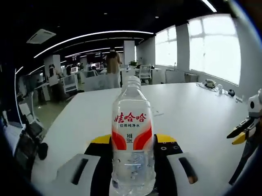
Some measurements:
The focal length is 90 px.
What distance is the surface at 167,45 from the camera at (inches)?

That's 121.9 in.

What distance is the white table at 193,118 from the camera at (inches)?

That's 16.5 in.

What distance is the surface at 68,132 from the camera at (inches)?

That's 13.2 in.

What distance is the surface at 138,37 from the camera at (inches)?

That's 180.0 in.

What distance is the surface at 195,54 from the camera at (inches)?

That's 75.5 in.

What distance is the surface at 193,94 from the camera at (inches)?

That's 30.2 in.

